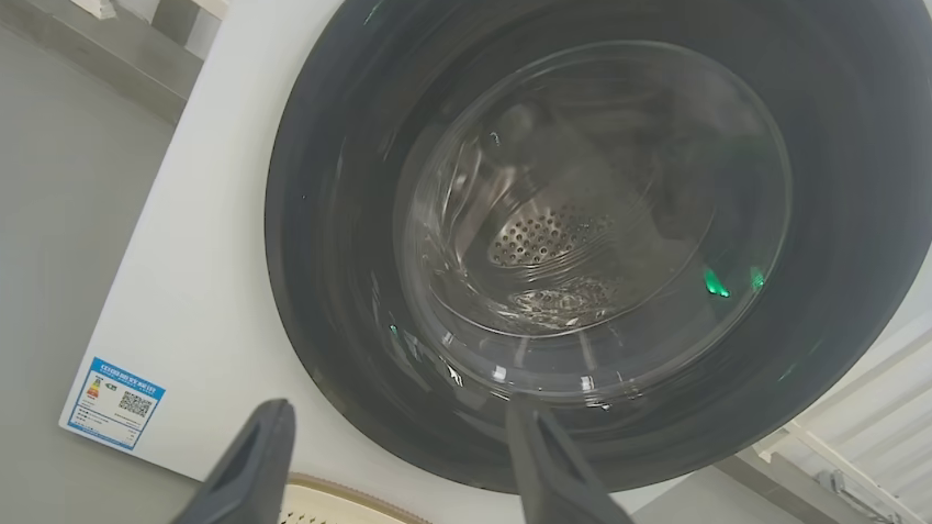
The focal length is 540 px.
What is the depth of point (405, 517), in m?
0.56
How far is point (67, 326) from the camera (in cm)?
63.4
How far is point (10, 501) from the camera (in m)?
0.48
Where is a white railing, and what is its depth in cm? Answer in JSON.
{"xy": [925, 428], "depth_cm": 150.1}
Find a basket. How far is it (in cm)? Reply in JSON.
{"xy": [335, 522], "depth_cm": 55.3}
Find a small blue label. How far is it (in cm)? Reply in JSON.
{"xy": [115, 403], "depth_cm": 50.5}
